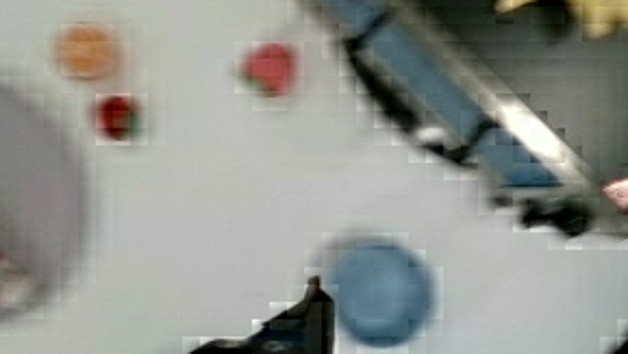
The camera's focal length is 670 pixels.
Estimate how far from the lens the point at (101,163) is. ~68.9 centimetres
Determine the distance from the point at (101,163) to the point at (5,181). ~8.7 centimetres
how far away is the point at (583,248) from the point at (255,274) ~32.6 centimetres
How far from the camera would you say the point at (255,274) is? ~67.0 centimetres
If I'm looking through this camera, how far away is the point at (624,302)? ~63.6 centimetres
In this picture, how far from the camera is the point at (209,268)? ~67.5 centimetres
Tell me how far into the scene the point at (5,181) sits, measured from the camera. ~64.4 centimetres
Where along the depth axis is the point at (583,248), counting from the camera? ~64.2 centimetres
